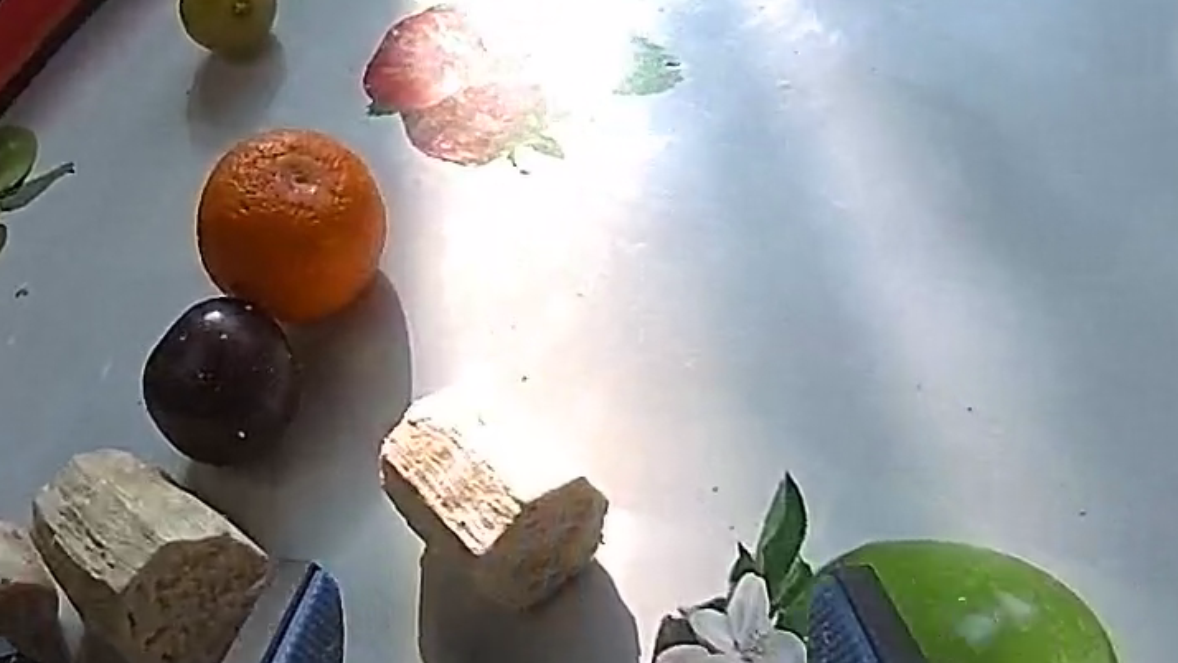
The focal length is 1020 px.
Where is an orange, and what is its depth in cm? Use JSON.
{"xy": [291, 216], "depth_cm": 16.9}
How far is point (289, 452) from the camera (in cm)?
17.3
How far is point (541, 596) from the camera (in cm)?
14.4
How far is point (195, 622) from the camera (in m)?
0.145
